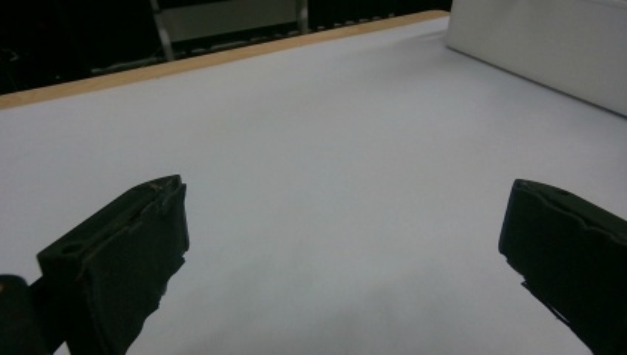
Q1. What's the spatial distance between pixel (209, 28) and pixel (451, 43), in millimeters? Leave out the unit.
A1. 1510

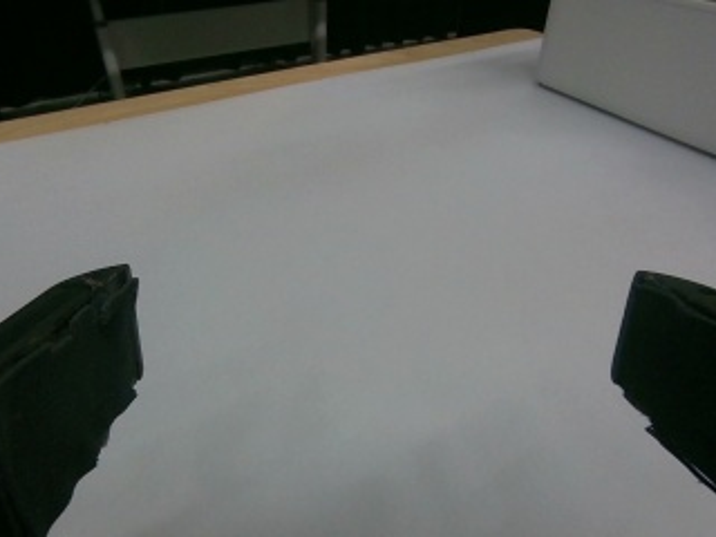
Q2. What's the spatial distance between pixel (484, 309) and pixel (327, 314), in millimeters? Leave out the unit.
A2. 76

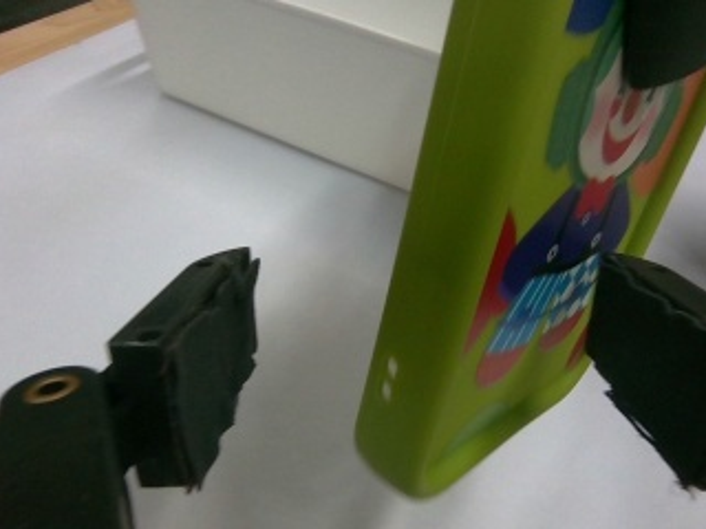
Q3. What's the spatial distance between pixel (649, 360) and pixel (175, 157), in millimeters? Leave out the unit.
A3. 292

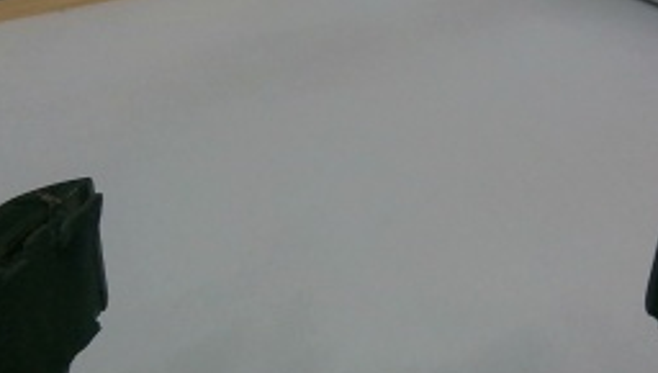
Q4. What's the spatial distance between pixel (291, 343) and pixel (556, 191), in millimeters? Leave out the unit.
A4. 140

